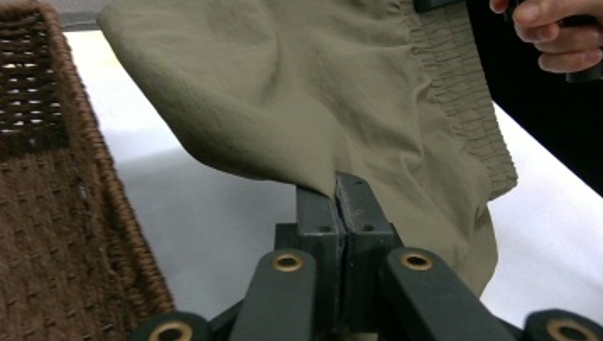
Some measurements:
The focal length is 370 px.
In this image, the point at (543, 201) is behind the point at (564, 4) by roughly 10.2 inches.
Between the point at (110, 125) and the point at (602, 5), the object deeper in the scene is the point at (110, 125).
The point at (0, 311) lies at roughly 9.0 inches from the camera.
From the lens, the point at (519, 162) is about 21.3 inches away.
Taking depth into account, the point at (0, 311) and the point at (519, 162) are 23.9 inches apart.
